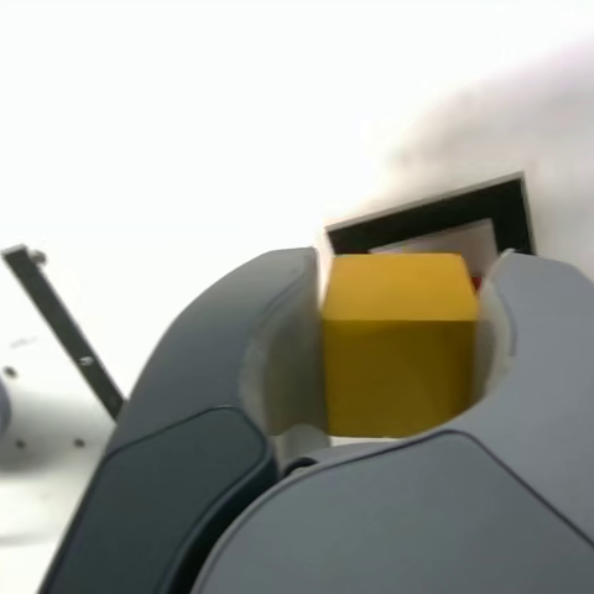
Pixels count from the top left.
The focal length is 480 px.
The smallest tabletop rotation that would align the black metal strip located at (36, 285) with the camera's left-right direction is 69 deg.
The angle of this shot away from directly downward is 30 deg.
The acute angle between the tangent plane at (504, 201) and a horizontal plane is 0 deg.
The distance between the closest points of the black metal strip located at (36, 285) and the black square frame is 17 centimeters.
